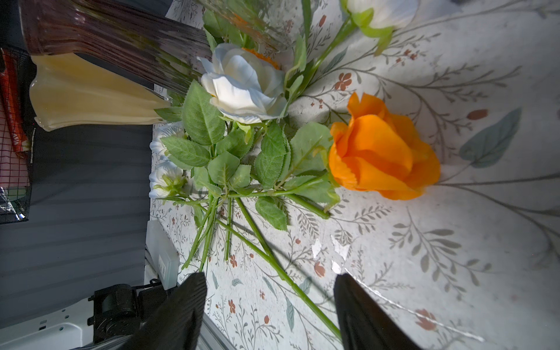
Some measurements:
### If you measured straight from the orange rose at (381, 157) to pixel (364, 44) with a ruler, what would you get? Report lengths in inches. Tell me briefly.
Approximately 4.3 inches.

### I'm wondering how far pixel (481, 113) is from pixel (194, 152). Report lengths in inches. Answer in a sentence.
That's roughly 9.1 inches.

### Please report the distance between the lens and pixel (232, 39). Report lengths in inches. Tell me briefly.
About 10.4 inches.

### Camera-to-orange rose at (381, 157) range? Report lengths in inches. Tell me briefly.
4.3 inches, roughly.

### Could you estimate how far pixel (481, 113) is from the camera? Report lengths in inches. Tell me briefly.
Roughly 4.5 inches from the viewpoint.

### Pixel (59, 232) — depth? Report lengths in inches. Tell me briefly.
22.3 inches.

